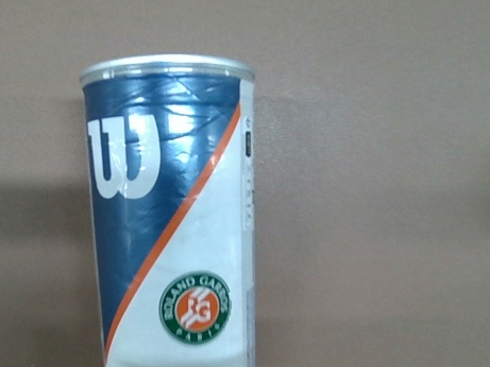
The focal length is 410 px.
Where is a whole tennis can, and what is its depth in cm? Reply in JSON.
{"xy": [170, 116], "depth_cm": 14.6}
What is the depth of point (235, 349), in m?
0.172
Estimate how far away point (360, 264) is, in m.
0.240
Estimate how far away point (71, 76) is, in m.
0.209
